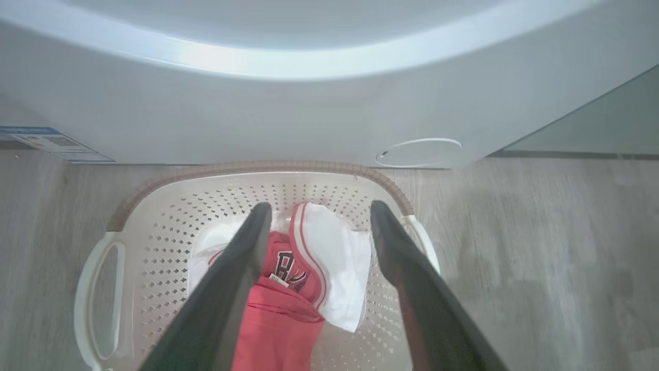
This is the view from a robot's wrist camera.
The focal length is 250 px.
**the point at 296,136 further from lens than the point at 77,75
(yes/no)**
yes

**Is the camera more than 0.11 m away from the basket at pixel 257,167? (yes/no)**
yes

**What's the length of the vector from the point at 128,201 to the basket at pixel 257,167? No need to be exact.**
0.13 m

